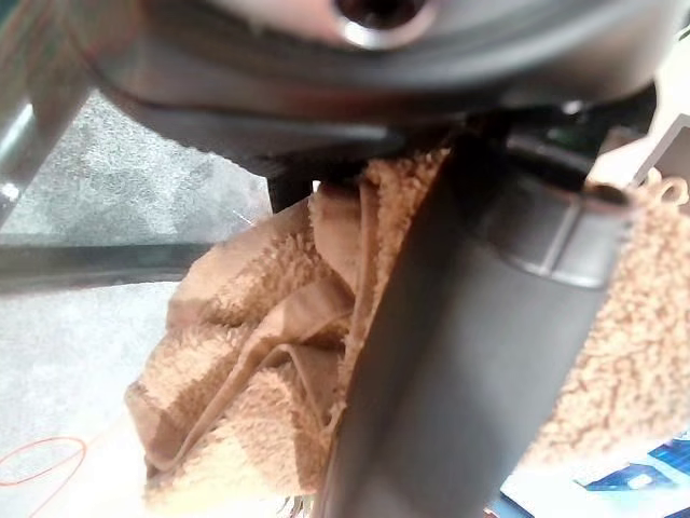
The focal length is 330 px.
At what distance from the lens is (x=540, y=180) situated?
0.177ft

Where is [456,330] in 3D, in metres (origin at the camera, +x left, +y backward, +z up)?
(-0.019, -0.063, -0.011)

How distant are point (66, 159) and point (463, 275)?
656 millimetres

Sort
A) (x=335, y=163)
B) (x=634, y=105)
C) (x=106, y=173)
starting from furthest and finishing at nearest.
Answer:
(x=106, y=173), (x=335, y=163), (x=634, y=105)

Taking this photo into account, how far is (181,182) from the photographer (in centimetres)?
62.0

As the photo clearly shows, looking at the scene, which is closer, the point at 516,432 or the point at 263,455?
the point at 516,432

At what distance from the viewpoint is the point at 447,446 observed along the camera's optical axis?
68mm

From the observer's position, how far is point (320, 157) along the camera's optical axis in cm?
7.0

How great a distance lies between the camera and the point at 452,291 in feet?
0.205

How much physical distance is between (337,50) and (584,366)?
0.299ft

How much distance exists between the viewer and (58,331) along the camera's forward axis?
2.040 feet

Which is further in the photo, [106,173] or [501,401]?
[106,173]

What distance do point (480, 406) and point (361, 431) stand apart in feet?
0.091

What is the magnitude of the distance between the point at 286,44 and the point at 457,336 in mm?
56

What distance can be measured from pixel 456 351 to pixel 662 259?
0.063 meters

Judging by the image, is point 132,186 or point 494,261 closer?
point 494,261

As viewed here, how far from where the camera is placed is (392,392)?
2.77 inches

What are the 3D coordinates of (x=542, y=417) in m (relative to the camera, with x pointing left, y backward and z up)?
(-0.037, -0.067, -0.029)

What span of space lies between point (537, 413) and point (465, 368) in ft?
0.059

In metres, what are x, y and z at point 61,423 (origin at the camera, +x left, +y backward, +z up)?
(0.656, -0.720, -0.334)

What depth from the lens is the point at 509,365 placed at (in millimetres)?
63

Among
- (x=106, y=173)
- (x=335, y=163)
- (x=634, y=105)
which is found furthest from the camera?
(x=106, y=173)

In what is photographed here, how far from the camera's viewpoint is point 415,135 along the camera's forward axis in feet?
0.199
